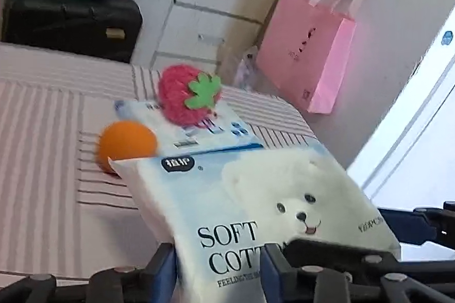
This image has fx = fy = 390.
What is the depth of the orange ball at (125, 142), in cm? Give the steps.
Real span ~ 4.5 cm
Edge pixels: (96, 156), (151, 131)
Span in the image = sqrt((151 - 96)**2 + (156 - 131)**2) = 60 px
Depth = focal length * real span / span in the image = 390 * 4.5 / 60 = 29.2 cm
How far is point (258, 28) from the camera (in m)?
1.30
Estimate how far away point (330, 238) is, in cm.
19.1
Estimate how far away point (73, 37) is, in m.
0.85
